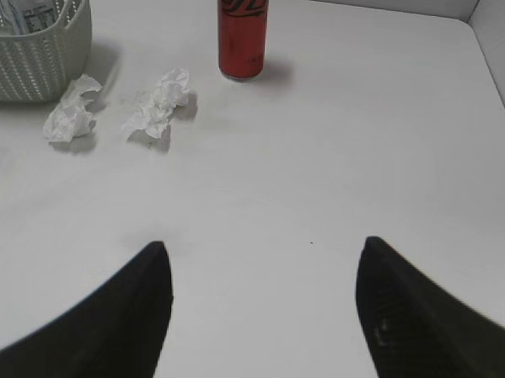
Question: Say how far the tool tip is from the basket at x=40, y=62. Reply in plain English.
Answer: Around 0.391m to the basket at x=40, y=62.

